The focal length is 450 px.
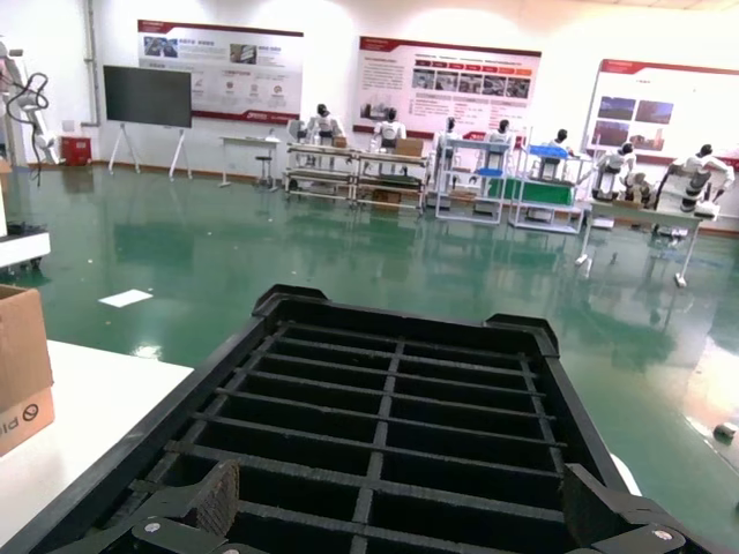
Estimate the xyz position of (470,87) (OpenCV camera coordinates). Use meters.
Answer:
(1.282, -2.509, 5.860)

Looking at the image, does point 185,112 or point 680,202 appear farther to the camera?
point 185,112

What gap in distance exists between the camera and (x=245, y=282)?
10.356 feet

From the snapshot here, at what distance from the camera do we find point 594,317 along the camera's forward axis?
3190 millimetres

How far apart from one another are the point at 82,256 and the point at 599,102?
579.0 cm

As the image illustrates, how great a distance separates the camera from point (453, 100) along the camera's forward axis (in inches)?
233.92

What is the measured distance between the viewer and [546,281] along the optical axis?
12.786 ft

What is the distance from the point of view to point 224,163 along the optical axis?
6571 millimetres

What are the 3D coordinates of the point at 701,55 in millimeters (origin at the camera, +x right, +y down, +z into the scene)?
(3913, -2661, 5314)

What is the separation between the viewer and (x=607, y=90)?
548.7 cm

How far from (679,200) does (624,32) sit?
2806 millimetres

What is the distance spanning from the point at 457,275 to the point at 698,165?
2195mm

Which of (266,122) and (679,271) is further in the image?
(266,122)

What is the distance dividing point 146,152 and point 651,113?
682.5 cm

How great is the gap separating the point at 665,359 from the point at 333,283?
85.54 inches

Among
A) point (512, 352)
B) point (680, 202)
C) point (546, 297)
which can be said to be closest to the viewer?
point (512, 352)

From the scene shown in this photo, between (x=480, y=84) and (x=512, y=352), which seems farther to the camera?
(x=480, y=84)

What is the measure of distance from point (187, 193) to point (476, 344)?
6.053m

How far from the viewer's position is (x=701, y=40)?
17.331 ft

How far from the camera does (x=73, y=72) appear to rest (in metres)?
6.170

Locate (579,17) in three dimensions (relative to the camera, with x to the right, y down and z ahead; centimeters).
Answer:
(252.5, -319.7, 545.7)

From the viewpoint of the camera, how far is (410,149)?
5.765 metres

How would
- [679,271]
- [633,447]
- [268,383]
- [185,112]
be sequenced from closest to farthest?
[268,383]
[633,447]
[679,271]
[185,112]
